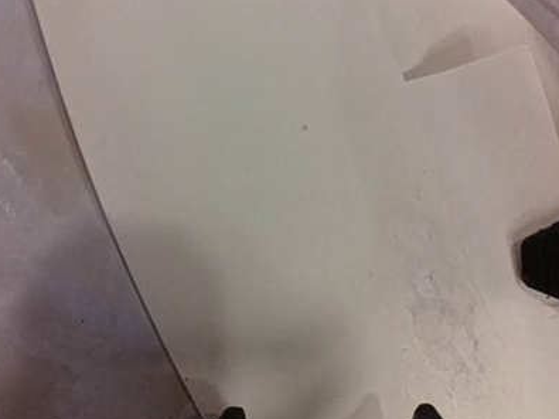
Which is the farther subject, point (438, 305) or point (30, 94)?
point (438, 305)

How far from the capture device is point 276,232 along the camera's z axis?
0.371ft

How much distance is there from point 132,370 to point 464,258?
0.09 metres

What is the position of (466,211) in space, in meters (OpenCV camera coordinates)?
(0.053, 0.001, 0.135)

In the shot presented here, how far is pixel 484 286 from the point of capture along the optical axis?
136 mm

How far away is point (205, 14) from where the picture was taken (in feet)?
0.37

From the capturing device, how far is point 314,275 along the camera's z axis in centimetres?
11.6

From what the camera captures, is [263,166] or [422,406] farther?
[263,166]

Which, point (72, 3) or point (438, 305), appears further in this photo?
point (438, 305)

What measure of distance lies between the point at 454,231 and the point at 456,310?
0.02 m

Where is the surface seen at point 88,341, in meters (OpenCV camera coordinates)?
(-0.037, 0.026, 0.091)

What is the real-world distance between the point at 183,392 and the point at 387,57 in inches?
4.06

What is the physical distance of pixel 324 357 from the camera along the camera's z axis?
11.3 centimetres

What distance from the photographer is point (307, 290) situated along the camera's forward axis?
0.11 m

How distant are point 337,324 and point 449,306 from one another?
36 millimetres

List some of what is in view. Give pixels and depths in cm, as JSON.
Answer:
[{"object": "paper", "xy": [470, 249], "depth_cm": 13.5}]

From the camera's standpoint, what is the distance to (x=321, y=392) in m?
0.11

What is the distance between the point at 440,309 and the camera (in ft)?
0.42
